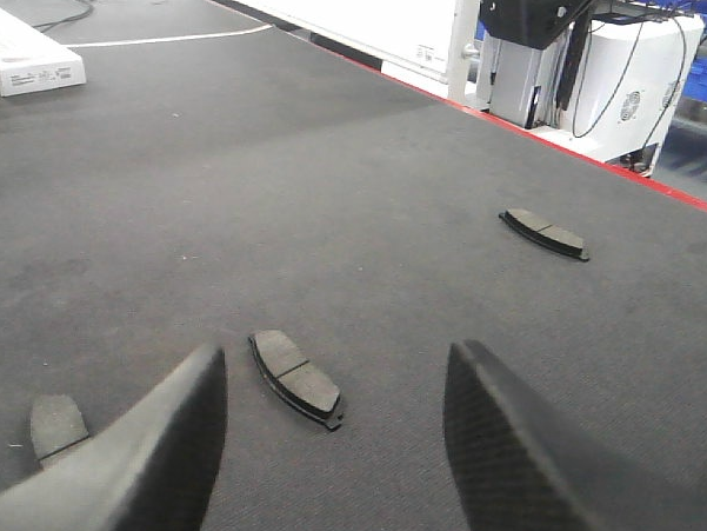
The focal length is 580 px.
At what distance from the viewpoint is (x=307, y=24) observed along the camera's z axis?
1.424m

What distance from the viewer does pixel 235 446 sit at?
1.337ft

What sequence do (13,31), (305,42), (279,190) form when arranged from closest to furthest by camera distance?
1. (279,190)
2. (13,31)
3. (305,42)

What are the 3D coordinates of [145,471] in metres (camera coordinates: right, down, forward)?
(-0.028, 0.028, 0.080)

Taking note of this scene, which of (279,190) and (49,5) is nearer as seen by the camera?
(279,190)

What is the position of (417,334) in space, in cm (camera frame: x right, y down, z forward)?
(5.6, 6.1, 51.7)

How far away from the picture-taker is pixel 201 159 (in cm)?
78.5

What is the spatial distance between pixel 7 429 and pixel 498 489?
1.345 feet

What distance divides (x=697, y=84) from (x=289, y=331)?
9.777 feet

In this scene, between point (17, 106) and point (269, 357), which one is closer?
point (269, 357)

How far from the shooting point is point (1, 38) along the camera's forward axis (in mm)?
1039

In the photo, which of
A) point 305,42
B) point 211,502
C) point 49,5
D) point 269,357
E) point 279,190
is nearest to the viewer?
point 211,502

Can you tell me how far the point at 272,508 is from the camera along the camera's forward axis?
37.3 centimetres

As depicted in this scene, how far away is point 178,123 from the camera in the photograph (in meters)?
0.893

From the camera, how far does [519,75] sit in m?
1.678

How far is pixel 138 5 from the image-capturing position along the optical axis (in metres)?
1.600

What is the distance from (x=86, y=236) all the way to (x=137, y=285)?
0.112m

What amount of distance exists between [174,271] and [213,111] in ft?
1.520

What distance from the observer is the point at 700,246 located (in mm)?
680

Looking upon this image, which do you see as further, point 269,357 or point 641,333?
point 641,333

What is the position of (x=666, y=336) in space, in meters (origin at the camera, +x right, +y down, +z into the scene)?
(0.284, 0.064, 0.544)

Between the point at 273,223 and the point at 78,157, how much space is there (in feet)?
1.024

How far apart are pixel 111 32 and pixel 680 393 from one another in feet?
4.421
